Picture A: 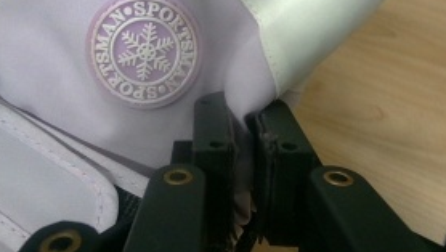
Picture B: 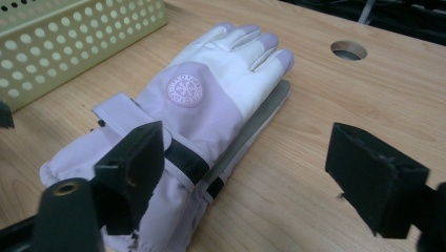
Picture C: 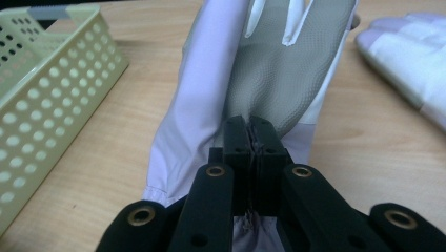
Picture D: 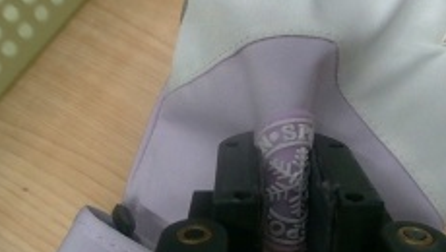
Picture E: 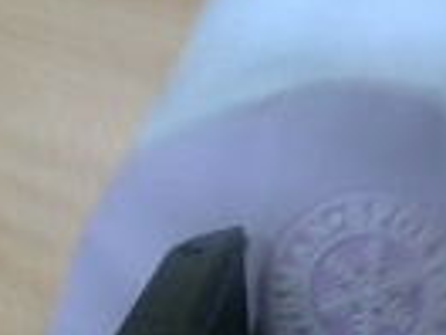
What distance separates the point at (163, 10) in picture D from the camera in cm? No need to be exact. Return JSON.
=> {"value_cm": 28}
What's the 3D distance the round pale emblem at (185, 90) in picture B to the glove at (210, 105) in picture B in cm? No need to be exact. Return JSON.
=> {"value_cm": 2}
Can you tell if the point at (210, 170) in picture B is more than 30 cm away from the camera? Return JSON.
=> {"value": false}
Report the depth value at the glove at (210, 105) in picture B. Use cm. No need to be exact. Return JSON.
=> {"value_cm": 18}
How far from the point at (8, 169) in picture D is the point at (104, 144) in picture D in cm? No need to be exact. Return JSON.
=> {"value_cm": 6}
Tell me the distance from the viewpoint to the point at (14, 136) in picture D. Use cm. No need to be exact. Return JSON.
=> {"value_cm": 25}
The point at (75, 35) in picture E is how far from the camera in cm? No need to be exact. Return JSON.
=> {"value_cm": 18}
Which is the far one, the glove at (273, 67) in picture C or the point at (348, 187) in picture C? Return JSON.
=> {"value": "point at (348, 187) in picture C"}
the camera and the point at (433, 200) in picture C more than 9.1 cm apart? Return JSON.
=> {"value": true}
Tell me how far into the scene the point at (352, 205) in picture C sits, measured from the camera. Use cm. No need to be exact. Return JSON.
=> {"value_cm": 17}
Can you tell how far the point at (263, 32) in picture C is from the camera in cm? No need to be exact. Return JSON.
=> {"value_cm": 13}
